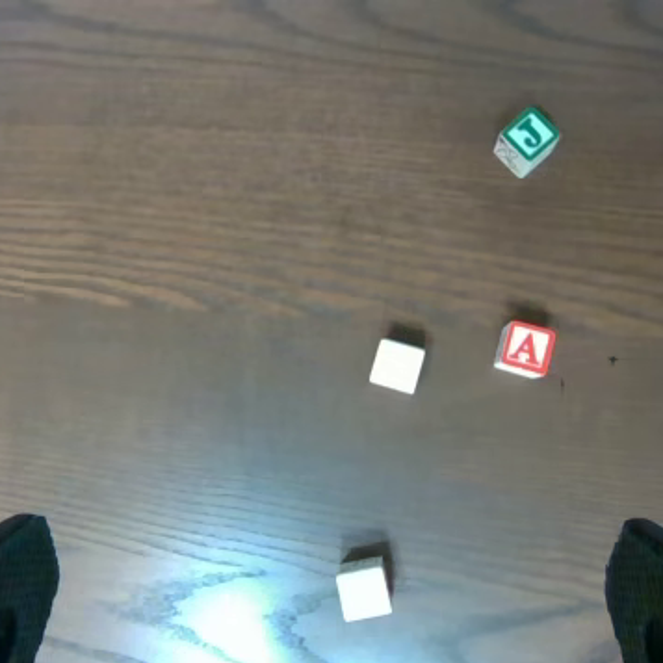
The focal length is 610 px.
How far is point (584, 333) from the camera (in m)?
0.418
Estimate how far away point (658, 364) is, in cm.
41.0
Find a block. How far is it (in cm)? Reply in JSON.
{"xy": [530, 138], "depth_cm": 40.9}
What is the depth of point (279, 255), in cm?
44.9
